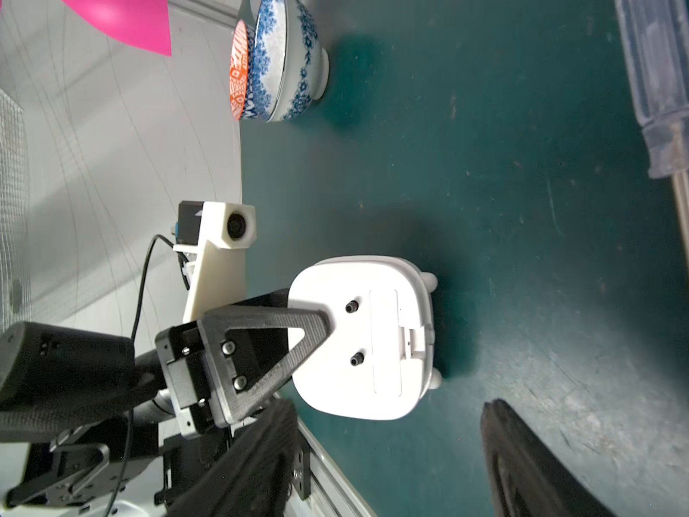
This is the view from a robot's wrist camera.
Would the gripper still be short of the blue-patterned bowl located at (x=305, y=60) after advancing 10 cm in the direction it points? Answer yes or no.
Yes
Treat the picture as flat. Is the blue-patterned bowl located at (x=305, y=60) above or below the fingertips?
Above
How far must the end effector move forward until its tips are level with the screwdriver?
7 cm
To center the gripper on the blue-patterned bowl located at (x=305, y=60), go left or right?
Left
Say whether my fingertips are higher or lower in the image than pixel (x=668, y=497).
Higher
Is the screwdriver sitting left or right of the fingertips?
Right
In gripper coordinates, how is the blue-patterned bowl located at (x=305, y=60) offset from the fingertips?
8 cm left, 12 cm up, 26 cm forward
